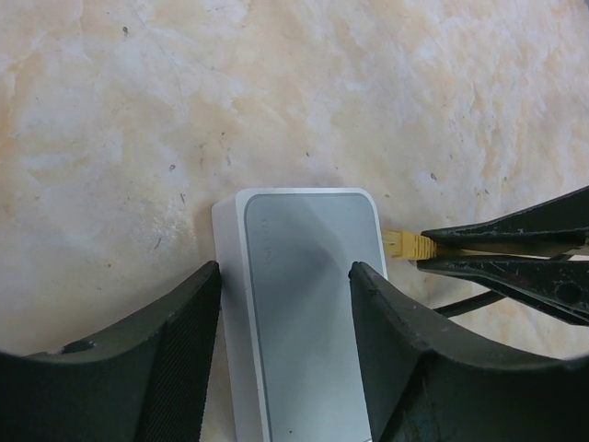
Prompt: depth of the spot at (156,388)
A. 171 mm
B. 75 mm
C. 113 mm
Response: B

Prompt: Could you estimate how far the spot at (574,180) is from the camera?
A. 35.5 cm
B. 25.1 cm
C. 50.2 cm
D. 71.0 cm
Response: A

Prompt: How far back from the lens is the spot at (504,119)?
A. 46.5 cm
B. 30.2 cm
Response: B

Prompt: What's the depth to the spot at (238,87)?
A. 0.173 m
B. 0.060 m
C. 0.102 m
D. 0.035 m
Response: A

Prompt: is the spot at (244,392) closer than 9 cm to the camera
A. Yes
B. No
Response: B

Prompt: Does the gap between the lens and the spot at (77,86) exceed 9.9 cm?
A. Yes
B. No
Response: A

